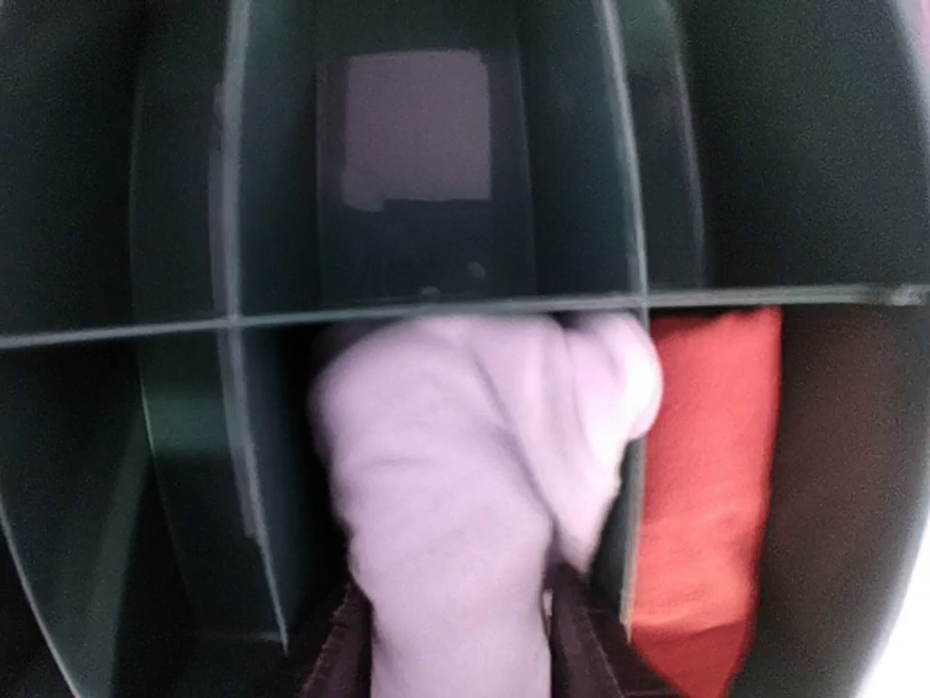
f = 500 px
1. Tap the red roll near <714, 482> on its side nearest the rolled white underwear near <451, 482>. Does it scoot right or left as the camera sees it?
right
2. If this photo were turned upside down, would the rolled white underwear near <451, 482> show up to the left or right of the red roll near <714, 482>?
right
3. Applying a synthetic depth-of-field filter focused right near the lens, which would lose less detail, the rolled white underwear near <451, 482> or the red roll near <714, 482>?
the rolled white underwear
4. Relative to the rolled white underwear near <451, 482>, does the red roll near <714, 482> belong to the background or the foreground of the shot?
the background
